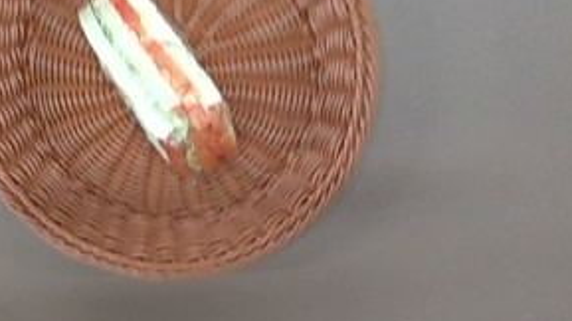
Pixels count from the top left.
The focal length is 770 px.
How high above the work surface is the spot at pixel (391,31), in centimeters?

roughly 0.0 cm

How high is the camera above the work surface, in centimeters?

roughly 59.5 cm

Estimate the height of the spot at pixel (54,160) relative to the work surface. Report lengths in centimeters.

roughly 1.6 cm

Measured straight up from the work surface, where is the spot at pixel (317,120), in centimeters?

roughly 2.4 cm

